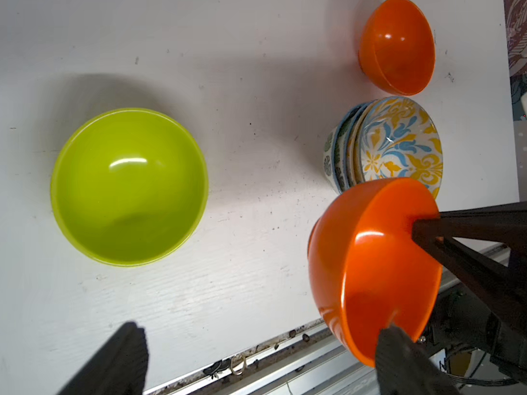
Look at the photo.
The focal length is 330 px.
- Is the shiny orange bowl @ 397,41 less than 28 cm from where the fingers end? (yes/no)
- no
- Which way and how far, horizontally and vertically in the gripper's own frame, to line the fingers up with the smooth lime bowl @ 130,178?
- 11.9 cm to the left and 5.7 cm down
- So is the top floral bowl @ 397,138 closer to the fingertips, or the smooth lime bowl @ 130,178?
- the smooth lime bowl
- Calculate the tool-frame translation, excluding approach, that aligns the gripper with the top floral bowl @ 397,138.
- 14.5 cm to the right and 5.7 cm down
